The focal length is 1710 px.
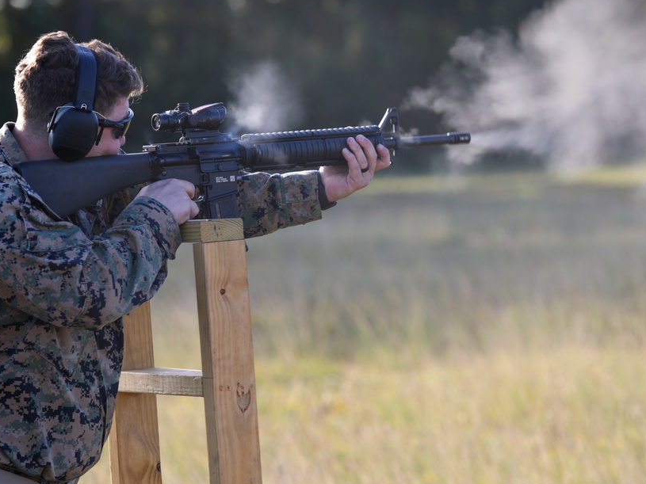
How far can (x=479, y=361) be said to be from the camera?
13194mm

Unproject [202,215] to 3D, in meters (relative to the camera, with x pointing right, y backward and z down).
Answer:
(-0.39, -5.49, -0.08)

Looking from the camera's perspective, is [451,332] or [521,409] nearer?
[521,409]

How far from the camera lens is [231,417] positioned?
15.5 ft

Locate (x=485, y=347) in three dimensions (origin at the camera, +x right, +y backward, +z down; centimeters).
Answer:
(134, -1410, 87)

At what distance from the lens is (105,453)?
1097 centimetres

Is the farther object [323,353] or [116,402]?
[323,353]

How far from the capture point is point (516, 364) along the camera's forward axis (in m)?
12.6

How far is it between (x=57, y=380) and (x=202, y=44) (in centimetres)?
4407

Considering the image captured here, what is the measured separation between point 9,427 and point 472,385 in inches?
304

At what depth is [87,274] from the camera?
13.9 feet

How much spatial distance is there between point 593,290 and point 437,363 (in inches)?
154

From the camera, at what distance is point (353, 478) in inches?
359

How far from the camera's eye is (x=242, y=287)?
15.8 ft

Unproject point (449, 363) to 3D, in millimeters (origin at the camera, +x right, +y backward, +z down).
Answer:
(992, -13478, 955)

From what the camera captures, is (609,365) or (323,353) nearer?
(609,365)

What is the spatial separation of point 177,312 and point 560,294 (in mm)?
3796

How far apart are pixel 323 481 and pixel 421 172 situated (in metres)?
52.9

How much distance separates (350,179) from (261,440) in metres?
4.76

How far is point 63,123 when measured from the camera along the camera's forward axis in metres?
4.53

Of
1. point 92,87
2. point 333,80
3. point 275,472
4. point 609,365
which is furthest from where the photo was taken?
point 333,80

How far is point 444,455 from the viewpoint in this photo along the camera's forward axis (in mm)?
9506

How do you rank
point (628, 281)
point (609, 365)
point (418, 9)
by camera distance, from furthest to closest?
point (418, 9) > point (628, 281) > point (609, 365)
